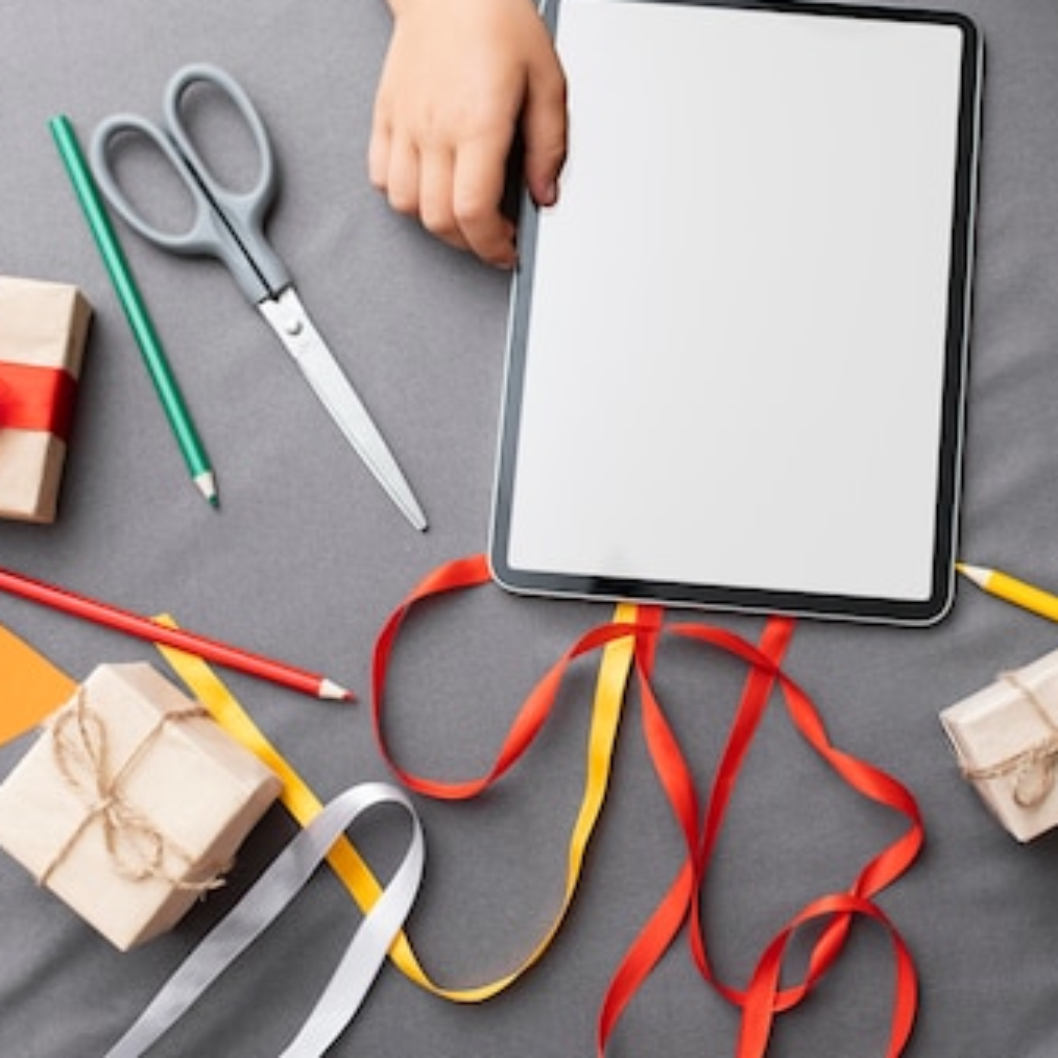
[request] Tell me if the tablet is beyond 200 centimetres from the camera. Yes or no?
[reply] no
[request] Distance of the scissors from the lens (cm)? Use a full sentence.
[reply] The depth of the scissors is 88.9 centimetres.
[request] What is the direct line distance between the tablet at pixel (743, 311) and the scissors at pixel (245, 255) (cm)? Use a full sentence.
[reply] The tablet at pixel (743, 311) and the scissors at pixel (245, 255) sit about 19.9 centimetres from each other.
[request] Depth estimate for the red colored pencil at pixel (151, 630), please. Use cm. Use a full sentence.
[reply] From the lens, the red colored pencil at pixel (151, 630) is about 87.3 centimetres away.
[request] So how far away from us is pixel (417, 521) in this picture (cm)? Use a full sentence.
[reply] The estimated depth of pixel (417, 521) from the camera is 88.1 centimetres.
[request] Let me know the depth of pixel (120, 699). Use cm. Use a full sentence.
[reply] In this image, the depth of pixel (120, 699) is roughly 84.3 centimetres.
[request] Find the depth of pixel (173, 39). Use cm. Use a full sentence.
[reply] The estimated depth of pixel (173, 39) from the camera is 90.3 centimetres.
